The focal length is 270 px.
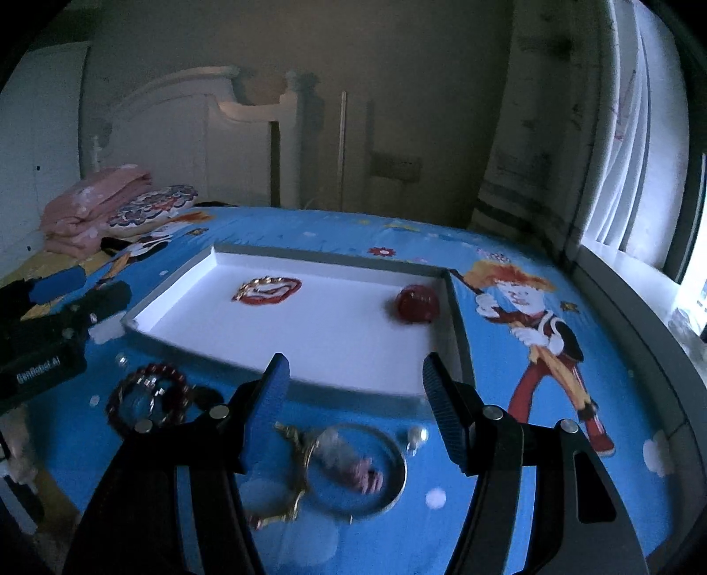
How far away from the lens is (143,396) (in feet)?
0.503

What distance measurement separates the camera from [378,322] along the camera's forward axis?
10.05 inches

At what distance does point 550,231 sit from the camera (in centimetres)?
47.9

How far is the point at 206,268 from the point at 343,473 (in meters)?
0.288

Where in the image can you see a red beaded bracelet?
(417, 304)

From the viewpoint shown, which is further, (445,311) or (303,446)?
(445,311)

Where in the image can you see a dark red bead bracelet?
(153, 392)

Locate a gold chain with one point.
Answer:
[298,497]

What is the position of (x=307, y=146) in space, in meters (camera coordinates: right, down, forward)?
(-0.180, -0.539, 0.896)

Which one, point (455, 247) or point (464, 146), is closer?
point (455, 247)

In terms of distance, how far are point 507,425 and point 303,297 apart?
24.0 cm

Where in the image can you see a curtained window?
(640, 155)

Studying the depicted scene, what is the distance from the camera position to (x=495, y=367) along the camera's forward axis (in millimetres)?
214

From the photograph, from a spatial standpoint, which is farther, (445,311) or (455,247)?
(455,247)

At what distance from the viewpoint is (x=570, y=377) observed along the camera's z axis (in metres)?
0.198

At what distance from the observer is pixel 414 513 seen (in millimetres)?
115

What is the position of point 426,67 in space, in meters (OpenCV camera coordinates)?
(0.243, -0.772, 0.674)

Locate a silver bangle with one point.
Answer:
(360, 471)

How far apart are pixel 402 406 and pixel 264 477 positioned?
9.7 centimetres

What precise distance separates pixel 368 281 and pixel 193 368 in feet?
0.667

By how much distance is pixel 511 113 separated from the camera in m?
0.512

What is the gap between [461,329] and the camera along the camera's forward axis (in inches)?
8.28
